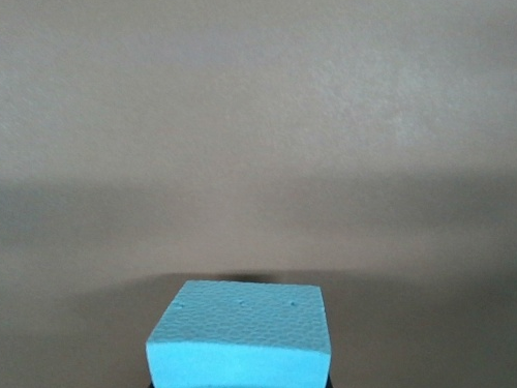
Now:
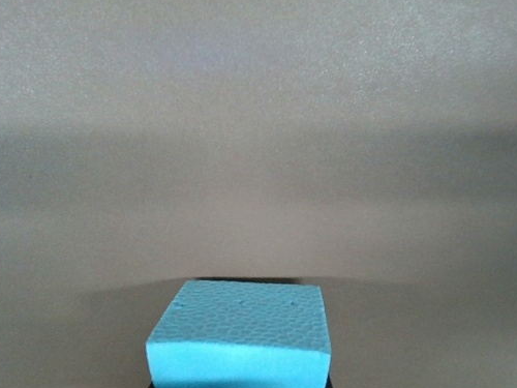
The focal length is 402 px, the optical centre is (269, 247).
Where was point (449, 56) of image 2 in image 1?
[378, 139]
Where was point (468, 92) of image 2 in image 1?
[396, 166]
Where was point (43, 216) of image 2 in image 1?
[42, 276]
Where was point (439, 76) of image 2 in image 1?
[371, 154]
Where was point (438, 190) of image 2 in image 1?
[378, 245]
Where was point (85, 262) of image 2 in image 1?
[77, 314]
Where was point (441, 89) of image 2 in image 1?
[373, 164]
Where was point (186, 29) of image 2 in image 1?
[164, 123]
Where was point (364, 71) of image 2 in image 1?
[310, 152]
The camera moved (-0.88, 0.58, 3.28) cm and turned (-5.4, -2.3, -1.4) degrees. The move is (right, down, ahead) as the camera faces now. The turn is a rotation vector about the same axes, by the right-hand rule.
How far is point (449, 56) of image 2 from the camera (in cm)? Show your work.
In image 1: (378, 139)
Lens distortion: small
With the camera's turn undone = (378, 139) rotated by (5.4, 2.3, 1.4) degrees = (402, 99)
Shift in x = 402 − 449 = -47 px
Pixels from centre = 402 − 269 = 133 px
Depth = (focal length × move right − pixels from centre × move ahead) ÷ shift = (402 × (-0.88) − 133 × 3.28) ÷ (-47) = (-353.76 − 436.24) ÷ (-47) = -790 ÷ (-47) = 16.8 cm
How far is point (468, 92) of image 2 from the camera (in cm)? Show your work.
In image 1: (396, 166)
Lens distortion: small
With the camera's turn undone = (396, 166) rotated by (5.4, 2.3, 1.4) degrees = (420, 128)
Shift in x = 420 − 468 = -48 px
Pixels from centre = 420 − 269 = 151 px
Depth = (focal length × move right − pixels from centre × move ahead) ÷ shift = (402 × (-0.88) − 151 × 3.28) ÷ (-48) = (-353.76 − 495.28) ÷ (-48) = -849.04 ÷ (-48) = 17.7 cm
